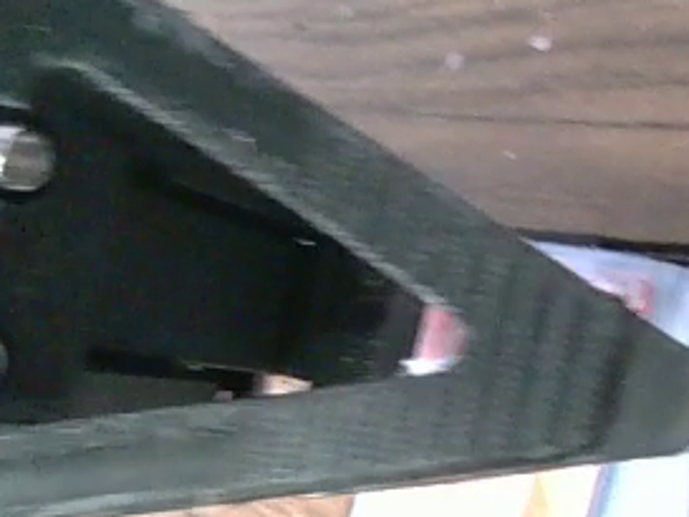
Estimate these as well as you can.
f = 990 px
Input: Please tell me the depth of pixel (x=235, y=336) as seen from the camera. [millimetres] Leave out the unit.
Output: 141
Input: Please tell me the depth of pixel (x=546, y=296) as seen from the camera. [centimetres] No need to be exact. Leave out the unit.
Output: 9
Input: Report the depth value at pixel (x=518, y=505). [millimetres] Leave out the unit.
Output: 193
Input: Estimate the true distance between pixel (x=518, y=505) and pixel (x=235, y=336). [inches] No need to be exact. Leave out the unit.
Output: 3
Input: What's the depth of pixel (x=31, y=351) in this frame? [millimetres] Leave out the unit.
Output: 110
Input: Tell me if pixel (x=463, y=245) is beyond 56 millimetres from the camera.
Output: yep
